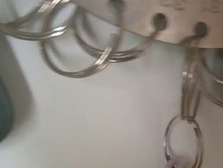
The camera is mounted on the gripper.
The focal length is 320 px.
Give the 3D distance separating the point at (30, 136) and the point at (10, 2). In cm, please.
It comes to 3.5 centimetres.
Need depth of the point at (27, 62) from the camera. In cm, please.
About 8.8 centimetres.
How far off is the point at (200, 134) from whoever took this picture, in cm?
Approximately 9.7 centimetres.
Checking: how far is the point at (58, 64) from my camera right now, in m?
The camera is 0.089 metres from the point at (58, 64).
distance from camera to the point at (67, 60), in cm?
The camera is 8.9 centimetres from the point at (67, 60).
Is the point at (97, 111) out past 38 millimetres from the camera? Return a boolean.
true
